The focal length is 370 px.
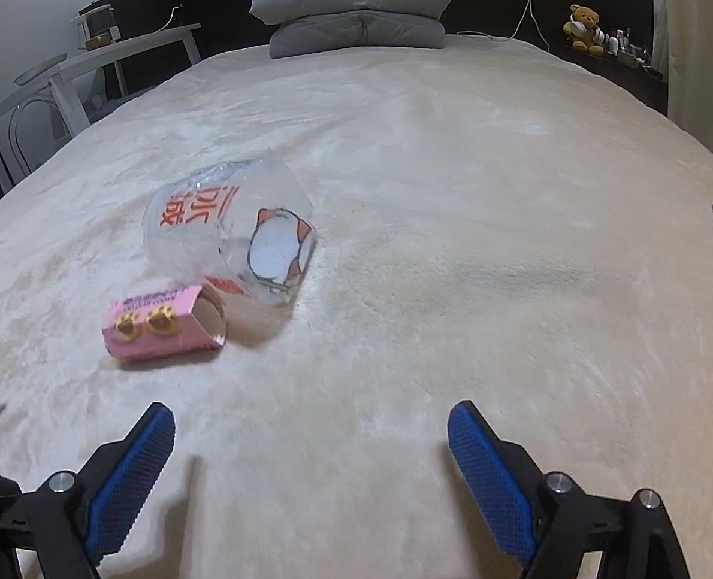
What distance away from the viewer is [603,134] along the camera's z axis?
1.199 ft

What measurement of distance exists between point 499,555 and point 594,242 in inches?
7.74

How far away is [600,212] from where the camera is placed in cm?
23.3

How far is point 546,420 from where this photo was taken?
127 millimetres

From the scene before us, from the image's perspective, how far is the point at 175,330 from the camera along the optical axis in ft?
0.501

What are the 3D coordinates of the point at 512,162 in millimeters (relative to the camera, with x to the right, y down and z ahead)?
(139, -112, 291)

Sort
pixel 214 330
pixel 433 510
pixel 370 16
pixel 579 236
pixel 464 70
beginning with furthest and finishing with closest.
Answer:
1. pixel 370 16
2. pixel 464 70
3. pixel 579 236
4. pixel 214 330
5. pixel 433 510

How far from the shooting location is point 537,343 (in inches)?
6.08

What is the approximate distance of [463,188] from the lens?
255 mm

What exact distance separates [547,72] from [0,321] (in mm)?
1043

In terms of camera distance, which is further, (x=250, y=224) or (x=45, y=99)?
(x=45, y=99)

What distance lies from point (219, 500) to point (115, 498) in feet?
0.191

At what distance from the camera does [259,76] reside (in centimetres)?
73.1

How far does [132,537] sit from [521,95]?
65.1cm

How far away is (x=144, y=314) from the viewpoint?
15.2 centimetres

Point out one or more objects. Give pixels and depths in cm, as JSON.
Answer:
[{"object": "white side table", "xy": [69, 105], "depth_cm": 71.9}]

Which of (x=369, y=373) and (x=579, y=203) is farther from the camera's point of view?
(x=579, y=203)

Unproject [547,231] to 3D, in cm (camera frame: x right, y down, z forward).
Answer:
(12.5, -3.9, 21.5)
